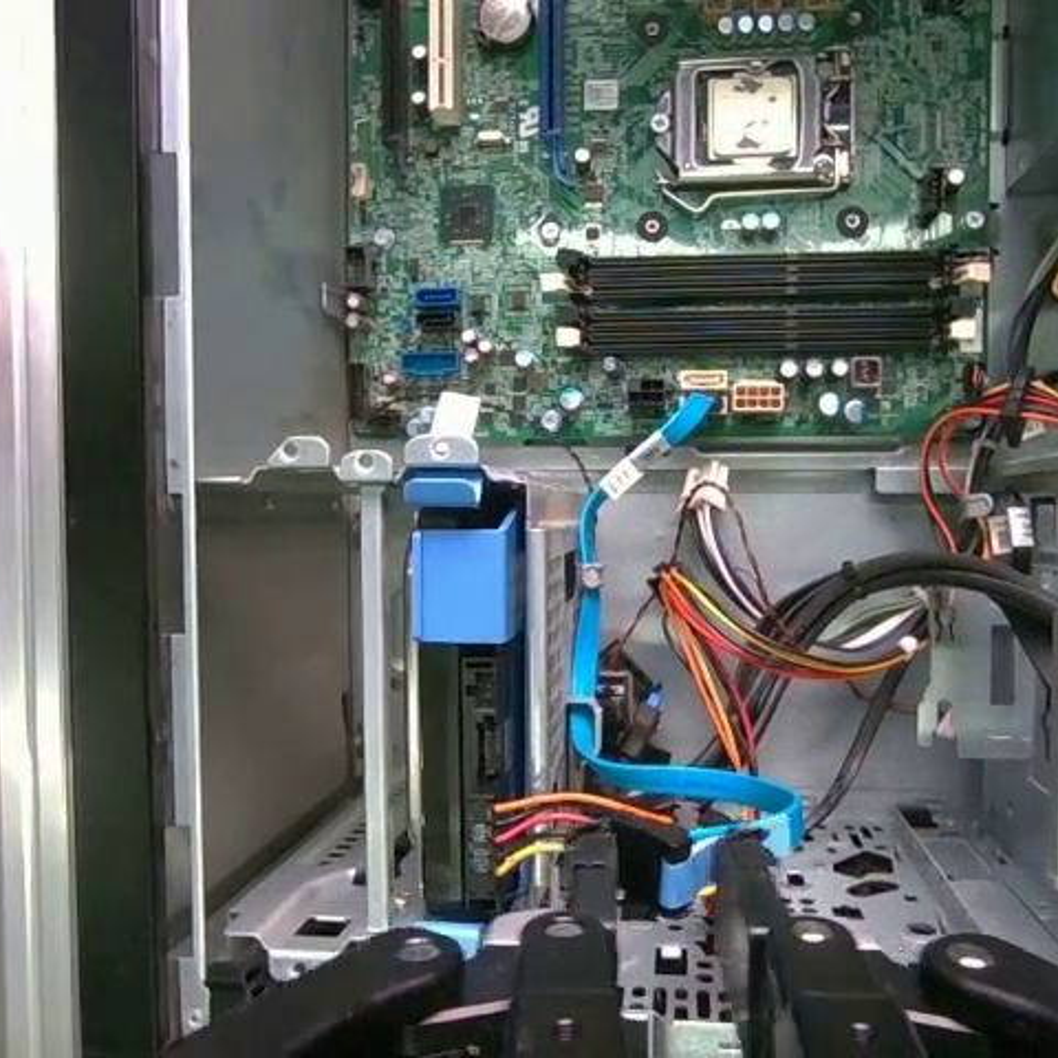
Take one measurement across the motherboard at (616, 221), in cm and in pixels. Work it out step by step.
Real size ≈ 24.6 cm
Endpoints: (351, 221), (988, 221)
Size in pixels = 988 − 351 = 637 px
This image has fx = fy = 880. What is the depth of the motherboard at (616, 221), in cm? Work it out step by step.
Distance from the camera = focal length × real size / size in pixels = 880 × 24.6 / 637 = 34.0 cm
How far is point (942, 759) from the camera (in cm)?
34.4
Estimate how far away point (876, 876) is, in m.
0.297
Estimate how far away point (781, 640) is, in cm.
29.9
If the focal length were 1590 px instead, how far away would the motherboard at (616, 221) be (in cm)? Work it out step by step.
Distance from the camera = focal length × real size / size in pixels = 1590 × 24.6 / 637 = 61.4 cm
